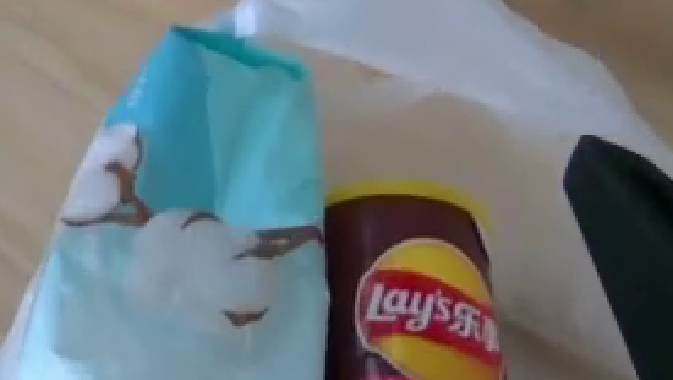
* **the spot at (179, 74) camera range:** 222 millimeters
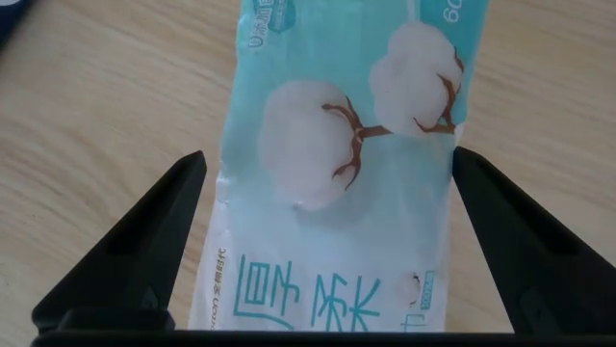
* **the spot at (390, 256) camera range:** 115 millimeters
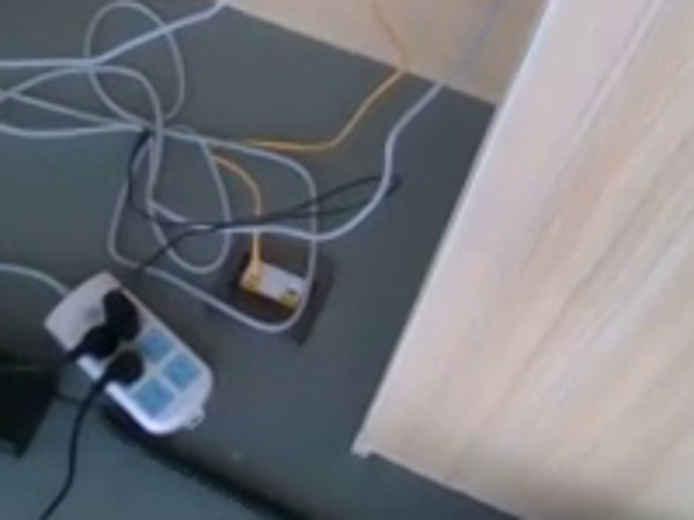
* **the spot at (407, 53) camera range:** 1204 millimeters
